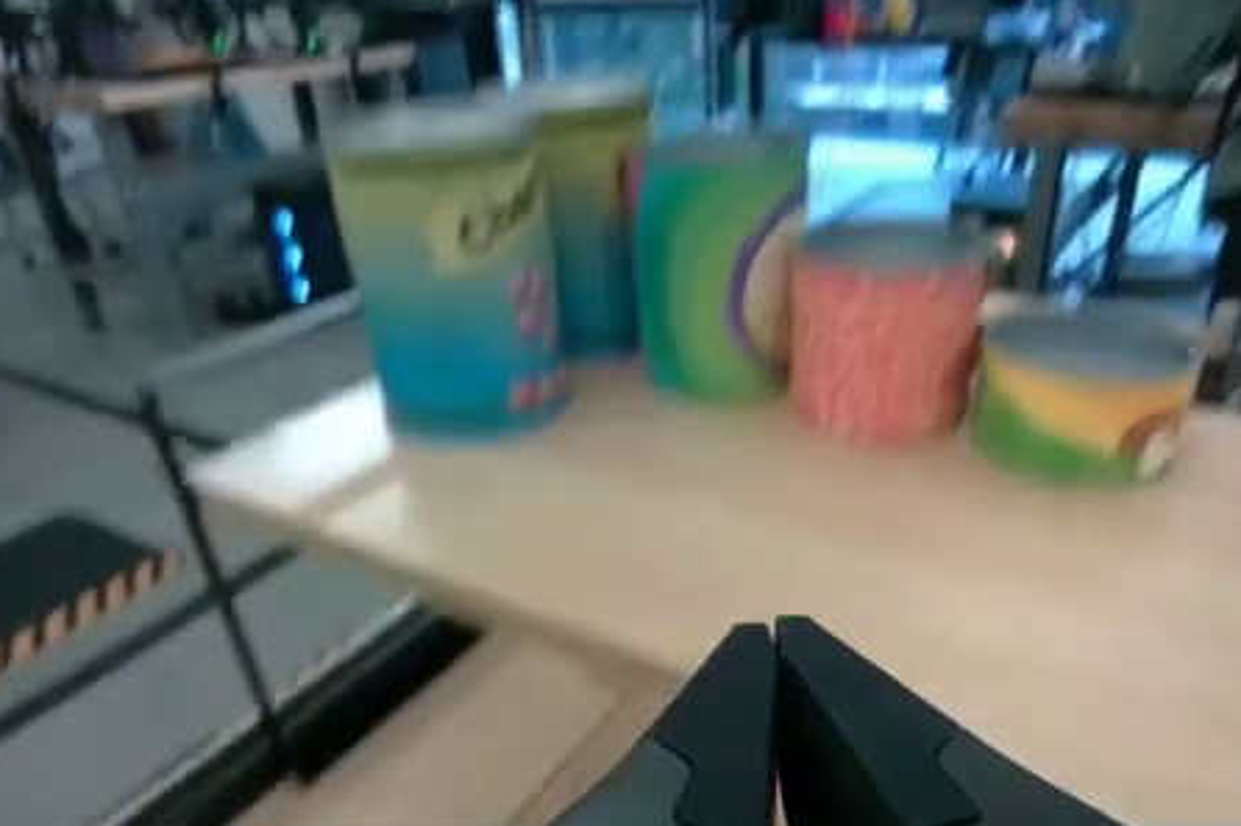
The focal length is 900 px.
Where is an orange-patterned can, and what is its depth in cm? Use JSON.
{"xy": [889, 273], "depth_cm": 26.9}
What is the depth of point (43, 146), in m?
2.987
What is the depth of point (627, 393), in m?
0.337
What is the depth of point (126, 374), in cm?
280.2
